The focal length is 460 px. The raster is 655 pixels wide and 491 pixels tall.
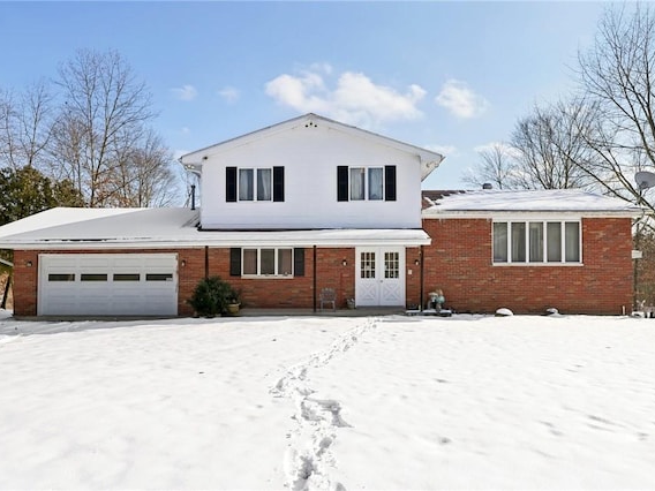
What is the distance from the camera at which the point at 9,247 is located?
1484 centimetres

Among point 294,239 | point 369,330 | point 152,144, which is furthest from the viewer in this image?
point 152,144

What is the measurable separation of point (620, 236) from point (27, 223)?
69.3 feet

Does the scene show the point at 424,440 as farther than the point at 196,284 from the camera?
No

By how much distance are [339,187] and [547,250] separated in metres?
7.37

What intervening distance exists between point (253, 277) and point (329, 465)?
462 inches

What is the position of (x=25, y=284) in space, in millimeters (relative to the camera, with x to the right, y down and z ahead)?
(-10200, 1307, 15393)

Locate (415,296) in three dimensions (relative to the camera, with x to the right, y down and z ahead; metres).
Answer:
(2.97, 1.73, 15.55)

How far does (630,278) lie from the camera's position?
51.1ft

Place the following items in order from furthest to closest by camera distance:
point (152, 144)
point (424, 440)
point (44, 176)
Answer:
point (152, 144), point (44, 176), point (424, 440)

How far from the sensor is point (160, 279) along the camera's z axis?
15582 millimetres

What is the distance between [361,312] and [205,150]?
7617mm

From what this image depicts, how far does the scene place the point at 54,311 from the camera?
1547 centimetres

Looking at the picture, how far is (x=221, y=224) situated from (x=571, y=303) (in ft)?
39.8

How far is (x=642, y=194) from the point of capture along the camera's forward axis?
24.0 m

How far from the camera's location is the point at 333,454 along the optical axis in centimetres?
431

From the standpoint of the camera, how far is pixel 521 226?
15.9 metres

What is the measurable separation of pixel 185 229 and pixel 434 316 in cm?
882

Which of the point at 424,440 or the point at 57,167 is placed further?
the point at 57,167

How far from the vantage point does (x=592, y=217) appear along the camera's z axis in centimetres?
1562

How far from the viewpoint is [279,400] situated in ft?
19.7

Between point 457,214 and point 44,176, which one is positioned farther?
point 44,176

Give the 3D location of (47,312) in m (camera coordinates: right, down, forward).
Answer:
(-9.51, 2.29, 15.49)
